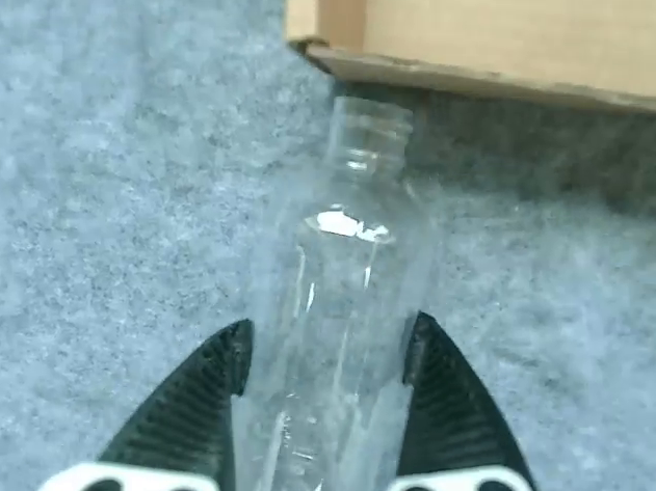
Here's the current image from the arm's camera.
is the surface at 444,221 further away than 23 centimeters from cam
no
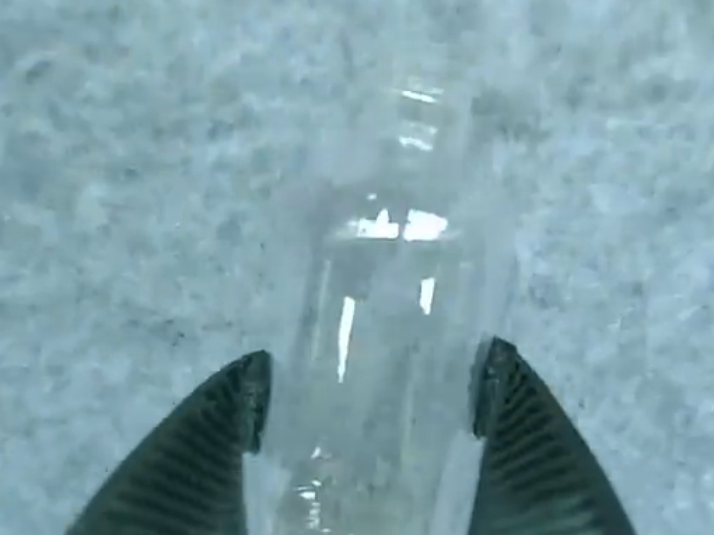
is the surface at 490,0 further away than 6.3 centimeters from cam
yes
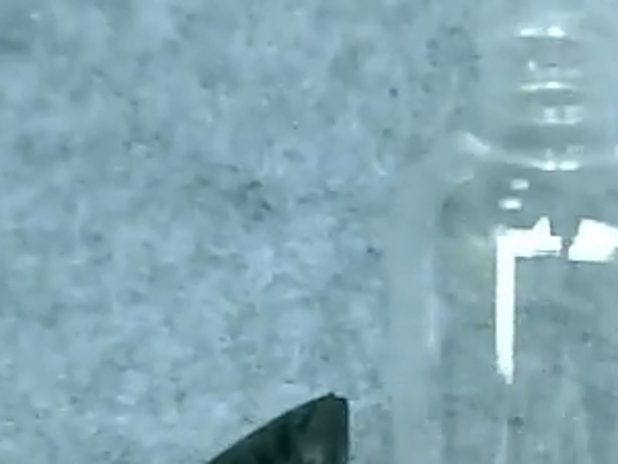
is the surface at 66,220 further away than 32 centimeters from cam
no
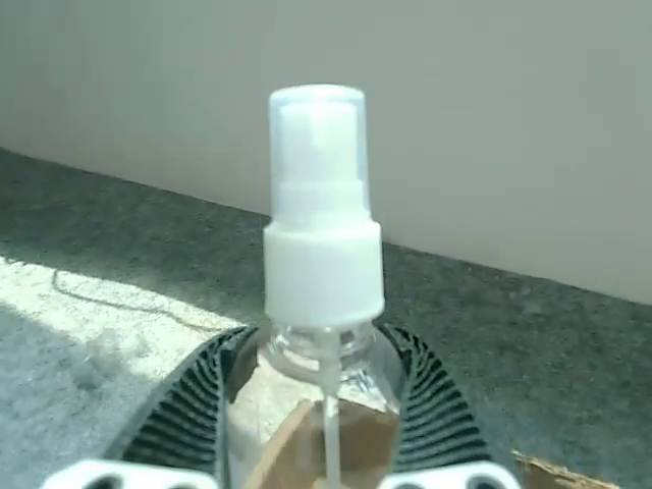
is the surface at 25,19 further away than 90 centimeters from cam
no
